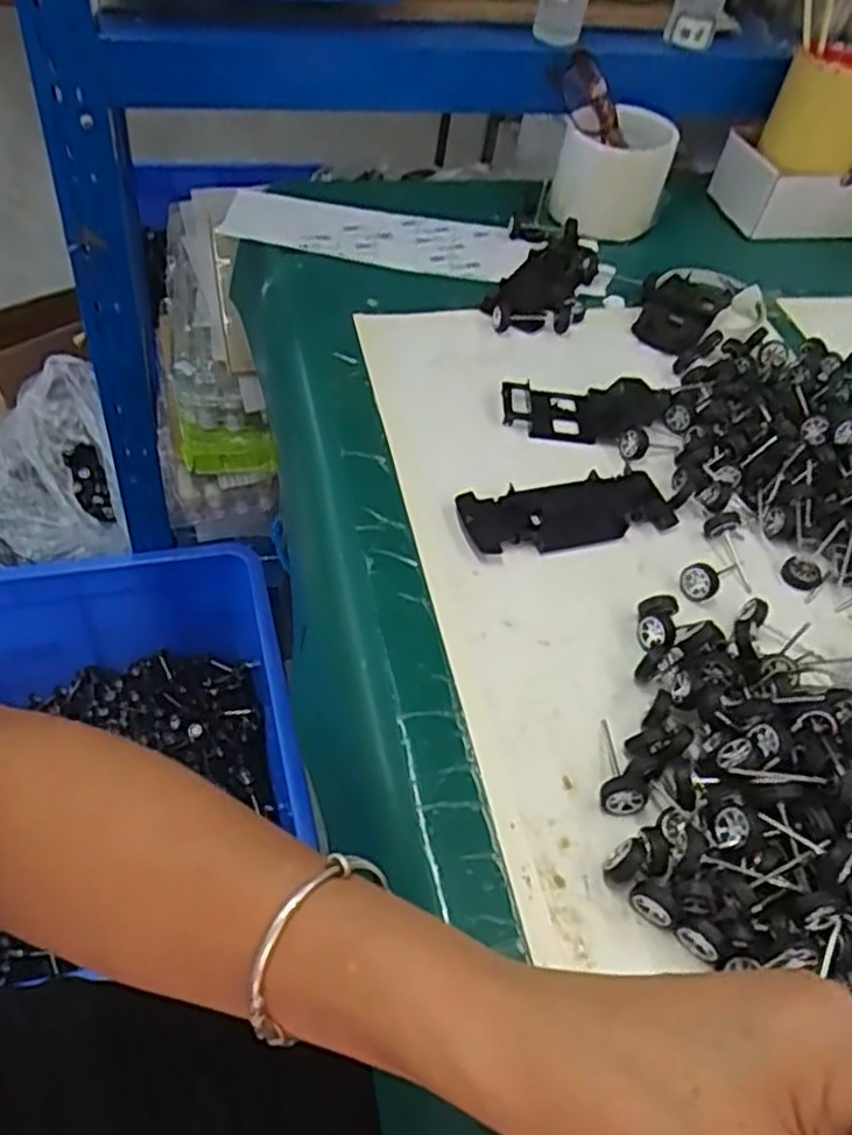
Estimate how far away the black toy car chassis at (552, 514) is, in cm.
47.2
